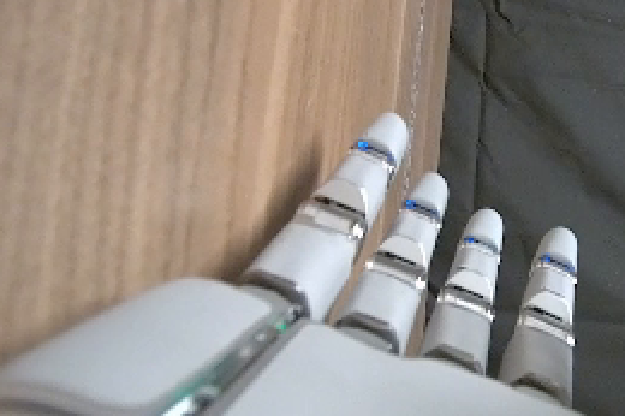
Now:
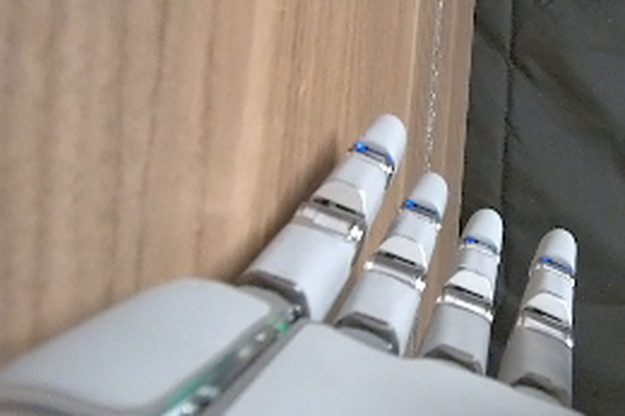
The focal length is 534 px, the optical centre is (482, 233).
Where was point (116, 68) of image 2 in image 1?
[180, 80]
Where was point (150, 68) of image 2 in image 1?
[202, 81]
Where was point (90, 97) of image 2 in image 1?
[161, 103]
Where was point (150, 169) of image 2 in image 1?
[198, 167]
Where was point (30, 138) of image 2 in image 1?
[122, 134]
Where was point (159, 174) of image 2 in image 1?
[204, 171]
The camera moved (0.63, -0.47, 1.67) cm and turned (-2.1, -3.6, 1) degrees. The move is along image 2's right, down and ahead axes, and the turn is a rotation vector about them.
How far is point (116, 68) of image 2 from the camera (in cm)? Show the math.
Match in image 1: (180, 80)
Lens distortion: small, but non-square pixels can throw off triangulation
Depth by eye ≈ 7.7 cm
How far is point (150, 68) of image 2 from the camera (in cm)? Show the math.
Match in image 1: (202, 81)
Lens distortion: small, but non-square pixels can throw off triangulation
Depth by eye ≈ 8.4 cm
